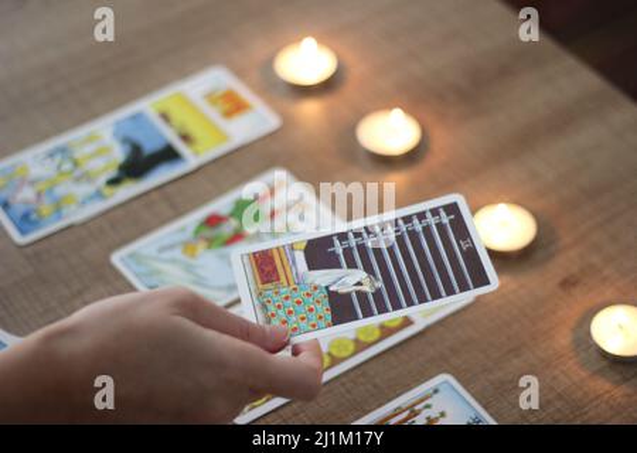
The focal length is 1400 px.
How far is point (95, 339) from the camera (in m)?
0.557
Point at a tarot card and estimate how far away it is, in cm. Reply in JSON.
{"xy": [365, 269], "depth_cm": 66.7}
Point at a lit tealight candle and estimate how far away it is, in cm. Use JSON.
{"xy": [305, 62], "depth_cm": 81.9}
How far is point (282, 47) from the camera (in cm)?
84.6
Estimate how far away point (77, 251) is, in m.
0.744
